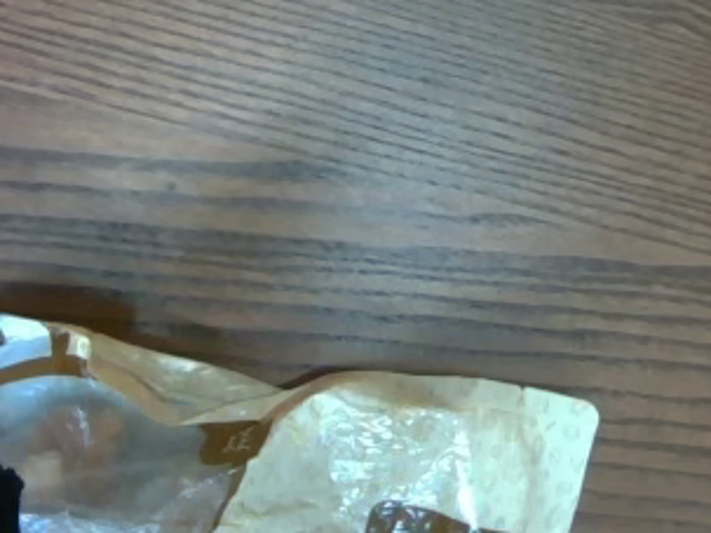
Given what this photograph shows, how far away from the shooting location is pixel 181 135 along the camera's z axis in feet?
0.813

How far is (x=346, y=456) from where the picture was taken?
0.734ft

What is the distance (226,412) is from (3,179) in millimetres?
100

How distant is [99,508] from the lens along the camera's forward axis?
21.5 cm

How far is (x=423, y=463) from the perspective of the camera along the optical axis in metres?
0.227

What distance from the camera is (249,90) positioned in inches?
9.80

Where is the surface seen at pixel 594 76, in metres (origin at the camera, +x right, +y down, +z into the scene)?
(0.084, -0.067, 0.259)

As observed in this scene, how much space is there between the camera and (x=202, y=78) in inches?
9.74

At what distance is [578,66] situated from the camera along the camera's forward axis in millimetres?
258

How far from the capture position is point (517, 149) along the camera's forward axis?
10.13 inches

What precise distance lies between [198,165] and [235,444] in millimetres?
89

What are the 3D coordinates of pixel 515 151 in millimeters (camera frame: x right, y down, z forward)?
(55, -40, 257)

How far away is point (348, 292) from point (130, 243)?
7.1 cm

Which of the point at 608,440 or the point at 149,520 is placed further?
the point at 608,440

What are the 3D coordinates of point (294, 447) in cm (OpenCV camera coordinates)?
(-1.7, 5.1, 22.0)

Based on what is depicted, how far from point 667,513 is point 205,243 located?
187 mm

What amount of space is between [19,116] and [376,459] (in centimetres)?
15.2

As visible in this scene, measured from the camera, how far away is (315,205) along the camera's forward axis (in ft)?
0.828

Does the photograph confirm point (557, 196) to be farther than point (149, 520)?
Yes

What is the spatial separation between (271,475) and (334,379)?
33 mm
